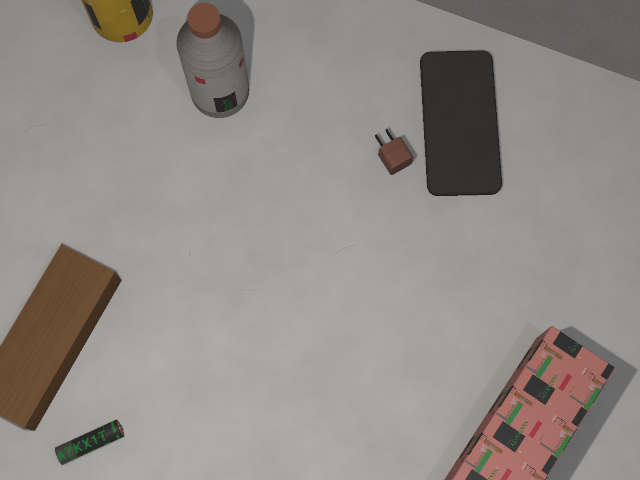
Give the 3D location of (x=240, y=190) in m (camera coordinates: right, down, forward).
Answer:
(-0.083, -0.052, 1.092)

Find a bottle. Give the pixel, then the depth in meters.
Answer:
[213,61], 0.989 meters

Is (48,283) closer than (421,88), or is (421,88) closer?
(48,283)

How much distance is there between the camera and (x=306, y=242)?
1078mm

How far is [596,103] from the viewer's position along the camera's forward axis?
1.119 metres

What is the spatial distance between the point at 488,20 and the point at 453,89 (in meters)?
0.949

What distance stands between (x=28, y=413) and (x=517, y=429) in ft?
1.507

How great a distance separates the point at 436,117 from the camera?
3.625ft

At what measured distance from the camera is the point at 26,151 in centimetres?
110.1

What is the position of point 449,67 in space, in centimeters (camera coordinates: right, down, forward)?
(13.9, -18.5, 112.0)

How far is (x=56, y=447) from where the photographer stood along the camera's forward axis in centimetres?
101.0

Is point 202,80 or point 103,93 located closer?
point 202,80

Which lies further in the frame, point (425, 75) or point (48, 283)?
point (425, 75)

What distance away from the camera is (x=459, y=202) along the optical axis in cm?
109.0

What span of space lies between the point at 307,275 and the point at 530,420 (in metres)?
0.267

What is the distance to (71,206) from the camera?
1086mm

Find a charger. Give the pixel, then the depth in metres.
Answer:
[394,154], 1.075 metres

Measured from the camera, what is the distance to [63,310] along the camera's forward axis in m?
1.019

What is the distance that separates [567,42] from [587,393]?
3.855ft
